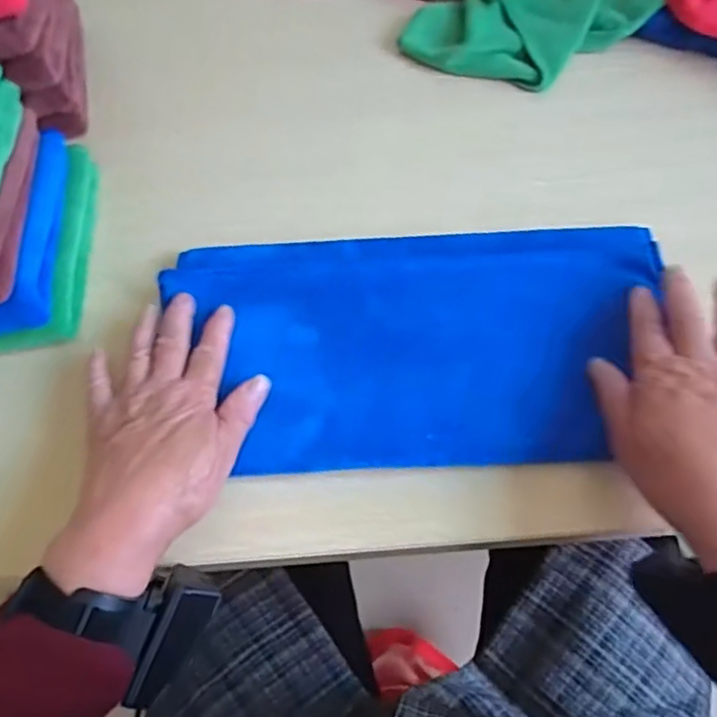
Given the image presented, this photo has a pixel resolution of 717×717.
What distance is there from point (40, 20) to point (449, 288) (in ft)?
1.252

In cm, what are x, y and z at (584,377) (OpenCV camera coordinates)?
(14.0, 1.2, 38.8)

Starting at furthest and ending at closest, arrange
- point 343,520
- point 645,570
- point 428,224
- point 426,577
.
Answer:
point 426,577
point 428,224
point 343,520
point 645,570

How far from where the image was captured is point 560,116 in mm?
518

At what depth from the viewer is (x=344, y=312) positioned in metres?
0.423

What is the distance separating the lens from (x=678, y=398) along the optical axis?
332 millimetres

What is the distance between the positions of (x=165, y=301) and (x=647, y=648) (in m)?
0.421

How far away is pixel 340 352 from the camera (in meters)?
0.411

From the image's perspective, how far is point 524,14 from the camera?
0.557 m

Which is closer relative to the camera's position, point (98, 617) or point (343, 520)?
point (98, 617)

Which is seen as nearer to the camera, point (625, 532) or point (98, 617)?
point (98, 617)

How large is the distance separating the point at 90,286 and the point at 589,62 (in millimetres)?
454

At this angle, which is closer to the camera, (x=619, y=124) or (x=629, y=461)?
(x=629, y=461)

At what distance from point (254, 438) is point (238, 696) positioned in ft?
0.717

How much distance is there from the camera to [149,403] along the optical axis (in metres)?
0.367

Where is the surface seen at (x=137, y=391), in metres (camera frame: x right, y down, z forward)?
(-0.132, 0.020, 0.375)

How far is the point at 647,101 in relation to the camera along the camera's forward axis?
52.6cm

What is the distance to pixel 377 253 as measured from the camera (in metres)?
0.441

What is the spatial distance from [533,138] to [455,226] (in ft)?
0.361

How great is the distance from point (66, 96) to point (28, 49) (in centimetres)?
4.8

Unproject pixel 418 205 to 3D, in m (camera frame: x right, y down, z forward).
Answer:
(0.046, -0.118, 0.483)

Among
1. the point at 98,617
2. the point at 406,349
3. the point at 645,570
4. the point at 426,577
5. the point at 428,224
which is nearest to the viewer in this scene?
the point at 98,617

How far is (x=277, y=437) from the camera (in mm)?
381
